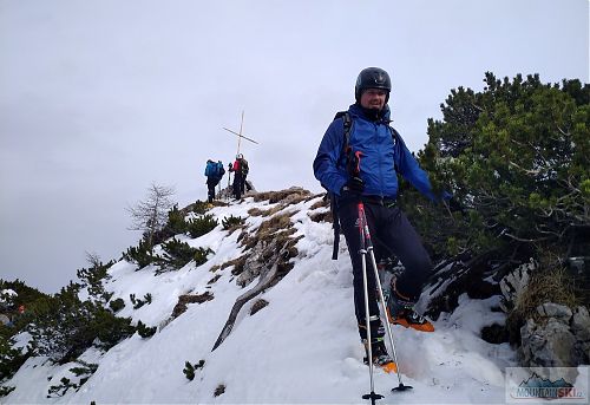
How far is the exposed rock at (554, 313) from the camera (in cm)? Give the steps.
Edges: (536, 307), (571, 317)
Real size ≈ 31.5 cm
Size in pixels = √((571 - 536)² + (317 - 307)²) = 36 px
Focal length ≈ 400 px
Depth = focal length × real size / size in pixels = 400 × 31.5 / 36 = 350.0 cm
